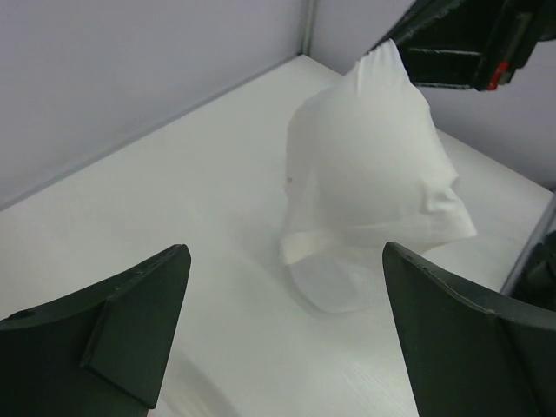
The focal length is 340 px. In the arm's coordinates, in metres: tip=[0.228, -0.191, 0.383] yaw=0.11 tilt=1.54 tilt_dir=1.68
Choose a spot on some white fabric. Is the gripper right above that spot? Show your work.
White fabric: pixel (371, 174)
Going straight down, the gripper lands at: (267, 400)
Gap right in the picture ≈ 0.052 m
Gap up in the picture ≈ 0.065 m
Picture right, in the arm's axes = (cos(yaw), sin(yaw)) = (cos(0.11), sin(0.11)) = (0.994, 0.110)
Picture up, in the arm's axes = (-sin(yaw), cos(yaw)) = (-0.110, 0.994)
Move = gap right · picture right + gap up · picture up = 0.052 · (0.994, 0.110) + 0.065 · (-0.110, 0.994) = (0.045, 0.070) m
Target = tip + move = (0.228, -0.191) + (0.045, 0.070) = (0.273, -0.121) m
Length of the move = √(0.045² + 0.070²) = 0.083 m
Lined up (within 0.02 m)? 0.083 ≥ 0.02, so no
